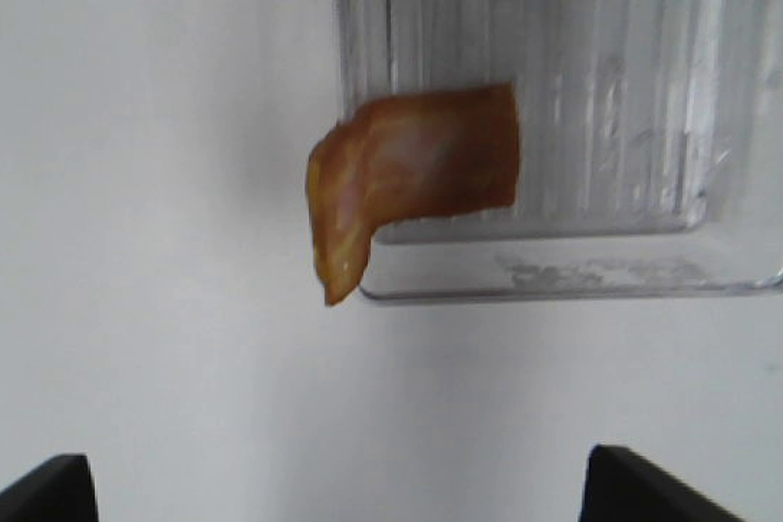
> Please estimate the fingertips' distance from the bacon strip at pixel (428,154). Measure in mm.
153 mm
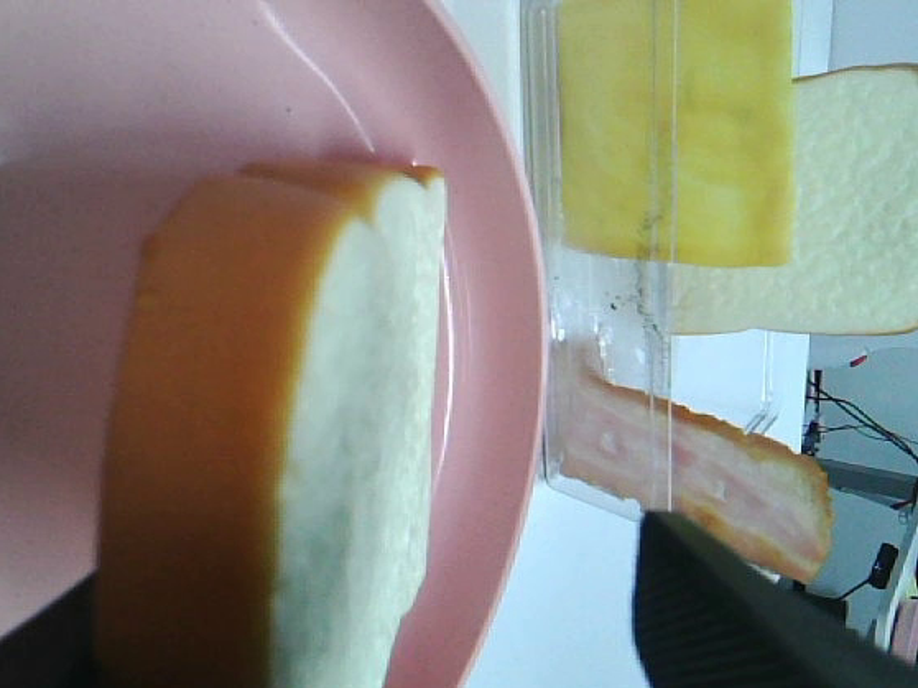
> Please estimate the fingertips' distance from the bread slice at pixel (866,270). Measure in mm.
272 mm
